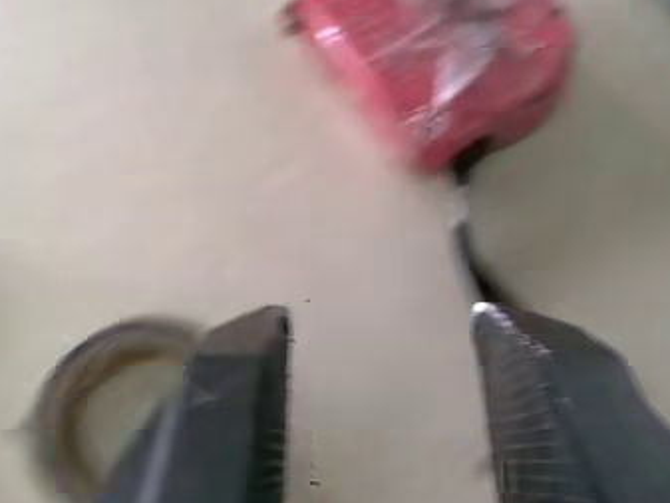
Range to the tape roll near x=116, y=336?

15.8 centimetres

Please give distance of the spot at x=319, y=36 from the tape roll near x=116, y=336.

8.8 centimetres

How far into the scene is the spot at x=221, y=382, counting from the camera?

7.4 centimetres

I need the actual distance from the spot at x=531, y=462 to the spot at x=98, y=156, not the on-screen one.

14.0 centimetres

